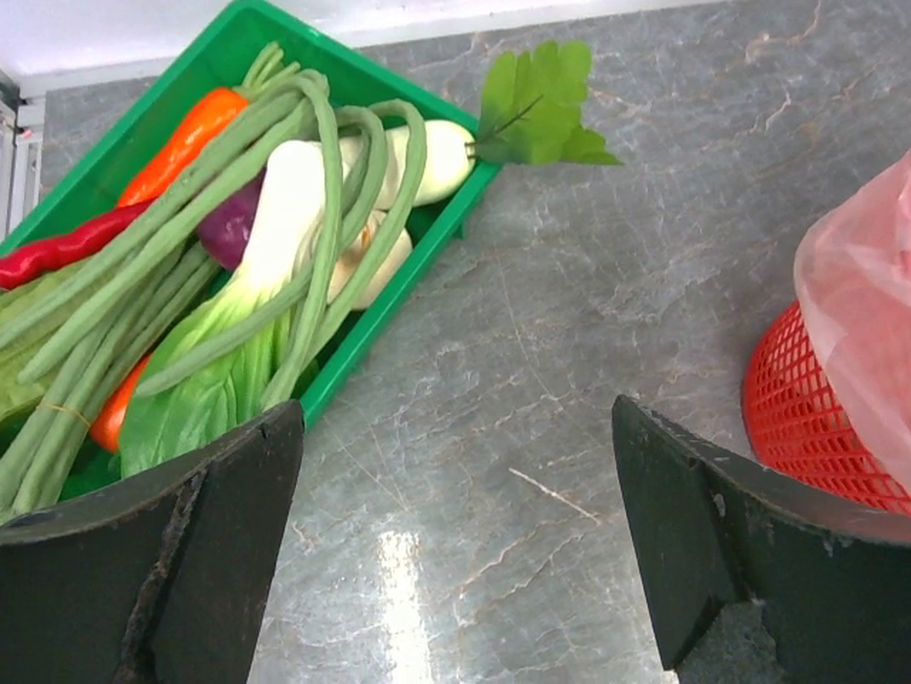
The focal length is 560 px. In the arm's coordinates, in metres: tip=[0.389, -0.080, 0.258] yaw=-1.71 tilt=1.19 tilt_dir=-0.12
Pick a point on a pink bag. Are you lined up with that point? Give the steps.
Pink bag: pixel (851, 264)
Going straight down, the gripper lands at: (476, 485)
Error right in the image ≈ 0.144 m
Error up in the image ≈ 0.063 m
Image right, in the arm's axes = (cos(yaw), sin(yaw)) = (cos(-1.71), sin(-1.71)) = (-0.139, -0.990)
Image up, in the arm's axes = (-sin(yaw), cos(yaw)) = (0.990, -0.139)
Move = error right × image right + error up × image up = 0.144 × (-0.139, -0.990) + 0.063 × (0.990, -0.139) = (0.042, -0.151) m
Target = tip + move = (0.389, -0.080) + (0.042, -0.151) = (0.431, -0.231) m
Distance to move = √(0.042² + (-0.151)²) = 0.157 m
Lined up (within 0.02 m)? 0.157 ≥ 0.02, so no
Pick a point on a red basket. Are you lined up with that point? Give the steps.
Red basket: pixel (799, 426)
Going straight down, the gripper lands at: (476, 485)
Error right in the image ≈ 0.179 m
Error up in the image ≈ 0.023 m
Image right, in the arm's axes = (cos(yaw), sin(yaw)) = (cos(-1.71), sin(-1.71)) = (-0.139, -0.990)
Image up, in the arm's axes = (-sin(yaw), cos(yaw)) = (0.990, -0.139)
Move = error right × image right + error up × image up = 0.179 × (-0.139, -0.990) + 0.023 × (0.990, -0.139) = (-0.002, -0.180) m
Target = tip + move = (0.389, -0.080) + (-0.002, -0.180) = (0.387, -0.260) m
Distance to move = √((-0.002)² + (-0.180)²) = 0.180 m
Lined up (within 0.02 m)? 0.180 ≥ 0.02, so no
